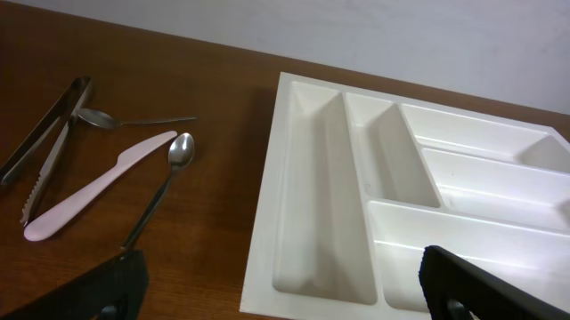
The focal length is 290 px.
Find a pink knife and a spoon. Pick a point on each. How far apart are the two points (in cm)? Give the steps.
Pink knife: pixel (52, 220), depth ≈ 23.2 cm
Spoon: pixel (181, 152), depth ≈ 30.7 cm
Offset across the image ≈ 9.7 cm
Depth offset = 30.7 − 23.2 = 7.5 cm
Total distance = √(offset across the image² + depth offset²) = √(9.7² + 7.5²) = 12.3 cm
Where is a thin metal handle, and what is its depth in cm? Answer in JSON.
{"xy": [158, 195], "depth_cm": 27.9}
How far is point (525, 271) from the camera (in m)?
0.297
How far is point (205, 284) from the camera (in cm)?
22.5
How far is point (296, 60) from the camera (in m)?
0.586
